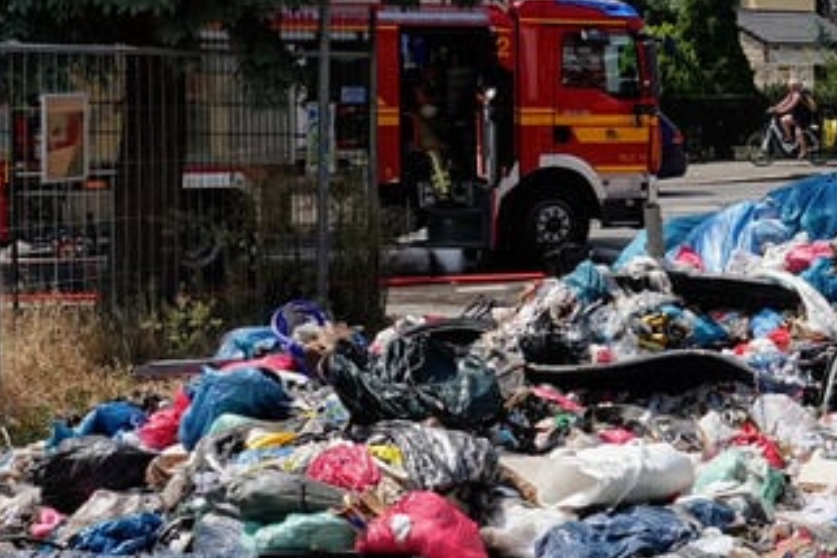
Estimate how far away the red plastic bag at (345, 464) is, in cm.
632.0
